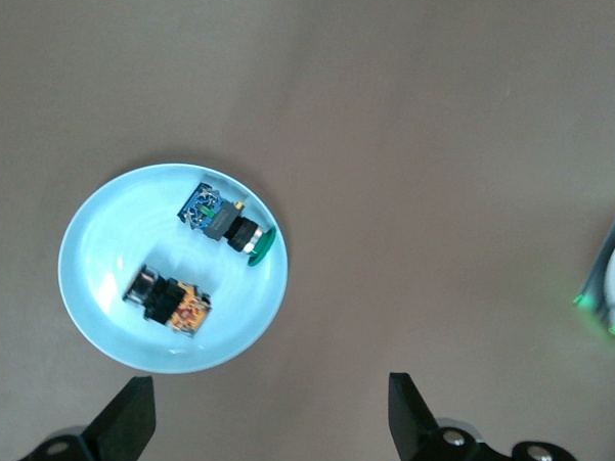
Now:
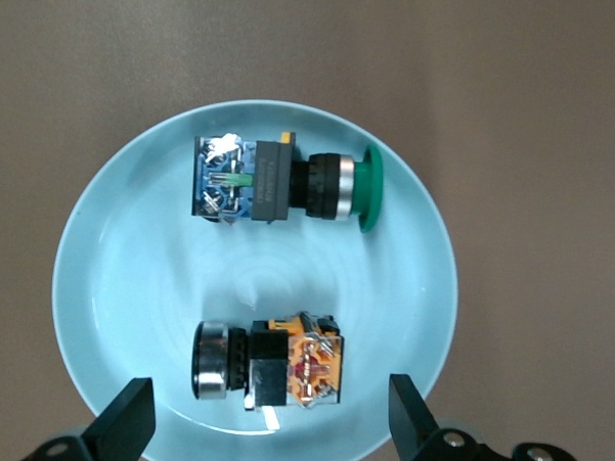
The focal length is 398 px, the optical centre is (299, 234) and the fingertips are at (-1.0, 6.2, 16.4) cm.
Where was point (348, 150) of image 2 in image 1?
[262, 224]
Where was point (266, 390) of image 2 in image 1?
[160, 313]
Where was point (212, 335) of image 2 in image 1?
[148, 274]
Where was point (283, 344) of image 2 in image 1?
[181, 296]
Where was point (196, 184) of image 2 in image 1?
[187, 203]
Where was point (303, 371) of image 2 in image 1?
[183, 313]
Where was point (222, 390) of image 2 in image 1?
[138, 304]
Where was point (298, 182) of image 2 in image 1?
[233, 226]
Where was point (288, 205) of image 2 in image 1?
[222, 235]
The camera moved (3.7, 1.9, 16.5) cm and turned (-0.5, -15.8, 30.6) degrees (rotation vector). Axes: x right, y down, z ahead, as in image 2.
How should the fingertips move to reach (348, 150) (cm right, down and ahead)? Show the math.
Match in image 1: (262, 224)
Lens distortion: small
Without the rotation = (262, 224) rotated by (0.5, 15.8, -30.6) degrees = (367, 212)
Parallax in y = 212 − 150 = 62 px
Pixels from centre = 212 − 234 = -22 px
Depth = (focal length × move down − pixels from centre × move ahead) ÷ parallax = (398 × 1.9 − (-22) × 16.5) ÷ 62 = (756.2 − (-363)) ÷ 62 = 1119.2 ÷ 62 = 18.1 cm
Right of the camera = (x − centre x) × depth ÷ focal length = (348 − 299) × 18.1 ÷ 398 = 2.2 cm
Down from the camera = (y − centre y) × depth ÷ focal length = (150 − 234) × 18.1 ÷ 398 = -3.8 cm
From the fingertips = (right, down, depth) − fingertips = (2.2, -3.8, 18.1) − (-1.0, 6.2, 16.4) = (3.2, -10.0, 1.7) cm
Between the fingers? no
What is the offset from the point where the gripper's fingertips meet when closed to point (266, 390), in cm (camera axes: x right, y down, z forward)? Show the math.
Match in image 1: (160, 313)
Lens distortion: small
Without the rotation = (160, 313) rotated by (0.5, 15.8, -30.6) degrees = (325, 336)
Parallax in x = 325 − 266 = 59 px
Pixels from centre = 325 − 299 = 26 px
Depth = (focal length × move right − pixels from centre × move ahead) ÷ parallax = (398 × 3.7 − 26 × 16.5) ÷ 59 = (1472.6 − 429) ÷ 59 = 1043.6 ÷ 59 = 17.7 cm
Right of the camera = (x − centre x) × depth ÷ focal length = (266 − 299) × 17.7 ÷ 398 = -1.5 cm
Down from the camera = (y − centre y) × depth ÷ focal length = (390 − 234) × 17.7 ÷ 398 = 6.9 cm
From the fingertips = (right, down, depth) − fingertips = (-1.5, 6.9, 17.7) − (-1.0, 6.2, 16.4) = (-0.5, 0.7, 1.3) cm
Between the fingers? maybe
